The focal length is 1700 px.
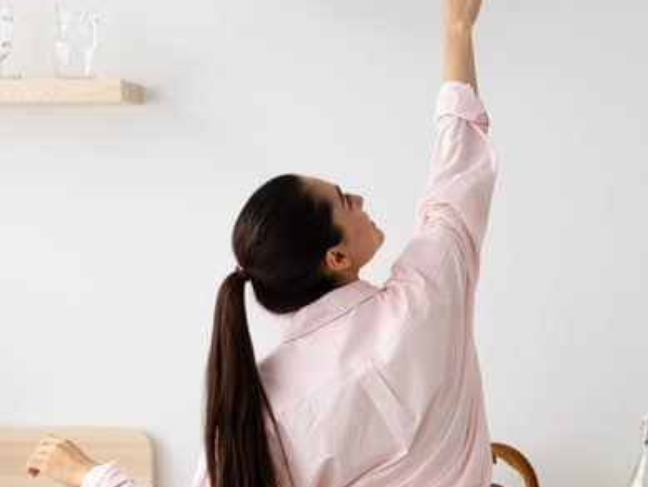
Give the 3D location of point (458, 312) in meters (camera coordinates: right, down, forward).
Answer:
(0.19, 0.10, 2.40)

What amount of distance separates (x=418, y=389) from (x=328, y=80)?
103cm

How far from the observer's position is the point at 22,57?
3310mm

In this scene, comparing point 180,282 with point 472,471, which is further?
point 180,282

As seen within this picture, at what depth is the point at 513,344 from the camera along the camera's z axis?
3.16 meters

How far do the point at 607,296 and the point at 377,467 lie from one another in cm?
92

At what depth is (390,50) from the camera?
320 centimetres

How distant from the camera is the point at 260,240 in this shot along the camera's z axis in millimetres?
2308

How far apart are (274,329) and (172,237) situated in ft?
0.86

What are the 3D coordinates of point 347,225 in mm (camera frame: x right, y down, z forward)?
(33, -24, 2362)

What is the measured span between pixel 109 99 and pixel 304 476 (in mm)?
990

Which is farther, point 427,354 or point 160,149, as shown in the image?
point 160,149

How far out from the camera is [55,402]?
3303mm

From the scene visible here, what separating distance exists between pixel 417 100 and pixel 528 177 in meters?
0.25

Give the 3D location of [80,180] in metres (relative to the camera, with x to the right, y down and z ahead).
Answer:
(-0.46, -0.12, 3.30)

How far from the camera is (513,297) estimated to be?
3.16 meters

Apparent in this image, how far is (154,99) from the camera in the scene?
3282mm

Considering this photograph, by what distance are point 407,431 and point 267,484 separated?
0.67 feet

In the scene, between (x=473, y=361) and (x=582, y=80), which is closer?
(x=473, y=361)

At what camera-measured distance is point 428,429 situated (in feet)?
7.76

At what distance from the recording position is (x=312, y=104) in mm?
3222
